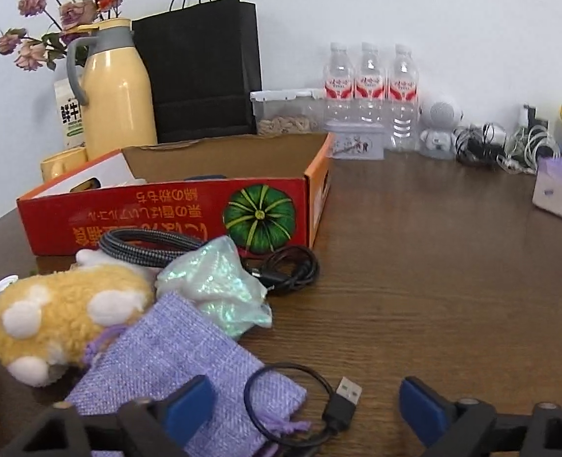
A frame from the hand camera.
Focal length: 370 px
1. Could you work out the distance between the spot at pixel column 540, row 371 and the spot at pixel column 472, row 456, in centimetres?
15.9 cm.
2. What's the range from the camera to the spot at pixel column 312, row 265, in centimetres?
26.8 cm.
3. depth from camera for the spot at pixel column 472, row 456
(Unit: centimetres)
5.8 cm.
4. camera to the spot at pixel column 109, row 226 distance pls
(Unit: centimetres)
32.1 cm.
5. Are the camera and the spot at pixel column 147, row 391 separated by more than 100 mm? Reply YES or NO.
YES.
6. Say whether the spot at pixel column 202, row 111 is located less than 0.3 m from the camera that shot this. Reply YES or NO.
NO.
